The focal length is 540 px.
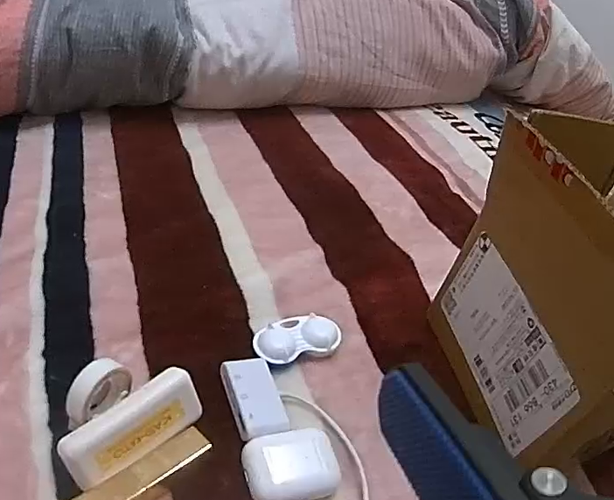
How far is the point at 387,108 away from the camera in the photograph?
761mm

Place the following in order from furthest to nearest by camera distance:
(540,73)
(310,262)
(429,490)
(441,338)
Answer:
1. (540,73)
2. (310,262)
3. (441,338)
4. (429,490)

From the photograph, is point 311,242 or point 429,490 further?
point 311,242

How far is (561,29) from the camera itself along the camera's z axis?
843mm

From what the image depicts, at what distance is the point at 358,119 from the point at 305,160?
16.7 cm

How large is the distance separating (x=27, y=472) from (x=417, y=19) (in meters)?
0.747

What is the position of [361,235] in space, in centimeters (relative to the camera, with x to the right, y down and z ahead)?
(4.9, -1.2, 47.7)

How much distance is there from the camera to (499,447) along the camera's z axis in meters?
0.093

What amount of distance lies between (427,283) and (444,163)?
10.26 inches

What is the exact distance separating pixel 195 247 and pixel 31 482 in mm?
225

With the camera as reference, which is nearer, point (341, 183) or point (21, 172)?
point (21, 172)

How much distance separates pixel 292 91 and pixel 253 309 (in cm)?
36.5

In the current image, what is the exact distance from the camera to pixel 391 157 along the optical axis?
633mm

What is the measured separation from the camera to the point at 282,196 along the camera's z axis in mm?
505

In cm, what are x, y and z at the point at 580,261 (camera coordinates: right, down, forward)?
(14.7, 0.8, 25.9)

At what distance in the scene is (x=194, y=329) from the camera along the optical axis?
0.354m

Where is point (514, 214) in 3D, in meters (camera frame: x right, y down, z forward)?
(0.128, -0.019, 0.308)

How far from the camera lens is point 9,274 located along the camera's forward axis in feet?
1.131

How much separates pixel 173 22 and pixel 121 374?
0.425 metres

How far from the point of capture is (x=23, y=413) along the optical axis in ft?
0.878

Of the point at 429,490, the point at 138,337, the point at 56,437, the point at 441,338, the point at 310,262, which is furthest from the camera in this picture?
the point at 310,262

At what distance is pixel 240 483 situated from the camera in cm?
28.0

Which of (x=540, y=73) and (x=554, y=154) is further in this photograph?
(x=540, y=73)
